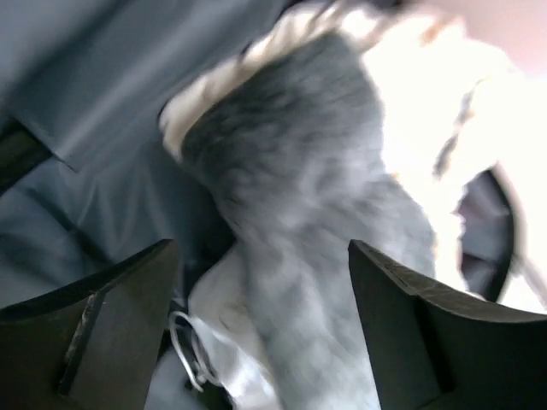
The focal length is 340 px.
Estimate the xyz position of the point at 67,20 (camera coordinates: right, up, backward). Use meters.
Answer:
(-0.117, 0.106, -0.186)

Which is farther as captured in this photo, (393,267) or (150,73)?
(150,73)

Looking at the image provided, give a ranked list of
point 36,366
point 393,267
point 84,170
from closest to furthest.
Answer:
point 36,366 < point 393,267 < point 84,170

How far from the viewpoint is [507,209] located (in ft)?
1.354

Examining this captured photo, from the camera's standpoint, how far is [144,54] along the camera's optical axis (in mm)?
214

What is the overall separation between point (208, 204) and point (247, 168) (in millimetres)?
103

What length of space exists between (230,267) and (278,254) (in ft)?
0.190

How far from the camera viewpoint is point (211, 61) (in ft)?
0.935

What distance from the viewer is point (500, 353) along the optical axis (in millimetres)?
52

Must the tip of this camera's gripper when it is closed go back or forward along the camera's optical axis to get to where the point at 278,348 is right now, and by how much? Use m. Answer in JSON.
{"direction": "forward", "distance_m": 0.069}

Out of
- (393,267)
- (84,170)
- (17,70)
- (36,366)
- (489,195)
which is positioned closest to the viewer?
(36,366)

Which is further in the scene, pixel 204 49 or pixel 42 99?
pixel 204 49

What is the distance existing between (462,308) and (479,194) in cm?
40.3

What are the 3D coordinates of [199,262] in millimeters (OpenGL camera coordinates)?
(-71, -49, -311)

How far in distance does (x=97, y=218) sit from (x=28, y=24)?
137 mm

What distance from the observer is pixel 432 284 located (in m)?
0.092

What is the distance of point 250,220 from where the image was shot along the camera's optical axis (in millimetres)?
227

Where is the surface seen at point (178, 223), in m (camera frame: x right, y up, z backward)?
(-0.091, -0.013, -0.313)

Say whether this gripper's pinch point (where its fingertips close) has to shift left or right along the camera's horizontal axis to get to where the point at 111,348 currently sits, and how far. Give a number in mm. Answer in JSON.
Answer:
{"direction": "left", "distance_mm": 38}

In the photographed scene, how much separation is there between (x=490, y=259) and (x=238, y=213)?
35.2cm

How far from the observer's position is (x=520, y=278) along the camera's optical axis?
571mm

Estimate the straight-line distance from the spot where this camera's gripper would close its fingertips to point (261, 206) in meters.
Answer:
0.080

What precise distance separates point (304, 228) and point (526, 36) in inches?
13.71

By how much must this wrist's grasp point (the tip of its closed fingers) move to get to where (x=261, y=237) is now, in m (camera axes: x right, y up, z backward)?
(-0.004, -0.003, -0.077)

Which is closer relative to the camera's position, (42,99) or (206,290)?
(42,99)

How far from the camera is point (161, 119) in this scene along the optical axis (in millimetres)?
288

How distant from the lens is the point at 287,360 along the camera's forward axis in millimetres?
217
